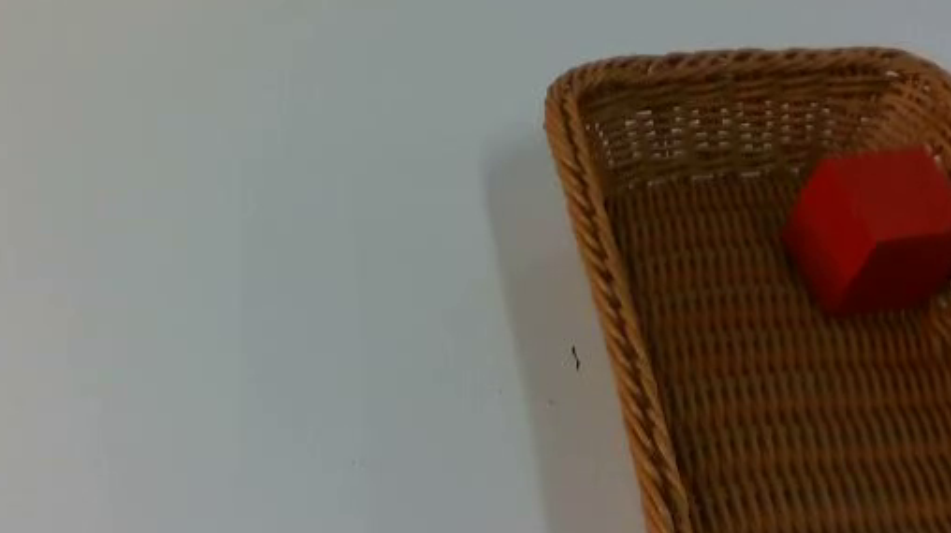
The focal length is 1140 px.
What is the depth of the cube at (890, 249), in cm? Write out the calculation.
True size: about 7.6 cm
Opposite edges: (827, 159), (926, 300)
Size in pixels = sqrt((926 - 827)^2 + (300 - 159)^2) = 172 px
Depth = focal length * true size / size in pixels = 1140 * 7.6 / 172 = 50.4 cm
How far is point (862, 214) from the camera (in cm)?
46.5
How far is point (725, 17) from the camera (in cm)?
66.4
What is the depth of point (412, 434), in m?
0.476
